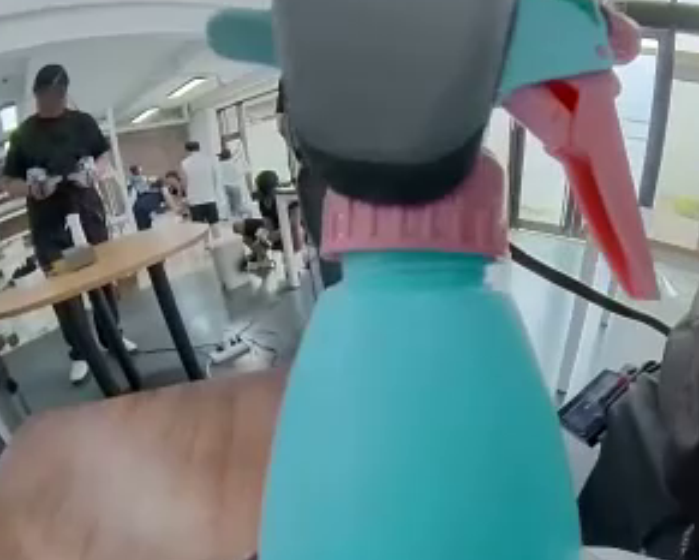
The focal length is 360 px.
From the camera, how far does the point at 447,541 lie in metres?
0.055

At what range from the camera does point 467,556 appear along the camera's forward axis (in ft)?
0.173

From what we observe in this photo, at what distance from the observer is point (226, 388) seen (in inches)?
17.03

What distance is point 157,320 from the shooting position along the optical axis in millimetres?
2664

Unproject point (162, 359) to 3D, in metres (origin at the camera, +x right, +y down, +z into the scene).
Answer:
(-1.131, 0.424, 2.089)

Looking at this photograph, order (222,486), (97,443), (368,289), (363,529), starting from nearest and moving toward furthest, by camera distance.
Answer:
(363,529)
(368,289)
(222,486)
(97,443)

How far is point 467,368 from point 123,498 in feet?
1.199

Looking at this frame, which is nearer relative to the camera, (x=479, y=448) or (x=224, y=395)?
(x=479, y=448)

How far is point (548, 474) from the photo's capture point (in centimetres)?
6.3

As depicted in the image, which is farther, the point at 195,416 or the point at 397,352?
the point at 195,416

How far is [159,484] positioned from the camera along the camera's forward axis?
11.59 inches

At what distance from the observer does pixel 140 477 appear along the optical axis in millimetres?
306

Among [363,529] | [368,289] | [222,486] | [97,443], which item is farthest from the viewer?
[97,443]

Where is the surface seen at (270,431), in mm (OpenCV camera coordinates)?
(-84, 148, 346)

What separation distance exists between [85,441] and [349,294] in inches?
18.11

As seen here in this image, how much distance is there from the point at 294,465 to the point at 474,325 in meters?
0.050

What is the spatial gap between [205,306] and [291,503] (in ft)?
9.824

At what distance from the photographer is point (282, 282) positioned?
3142mm

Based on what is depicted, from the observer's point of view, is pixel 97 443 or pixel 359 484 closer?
pixel 359 484

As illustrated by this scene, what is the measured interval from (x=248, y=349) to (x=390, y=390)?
6.990 feet

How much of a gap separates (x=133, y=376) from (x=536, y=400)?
6.973ft

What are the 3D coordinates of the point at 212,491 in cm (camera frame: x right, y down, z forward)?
(-12.8, 17.6, 28.0)

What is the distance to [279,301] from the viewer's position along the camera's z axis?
275.5cm
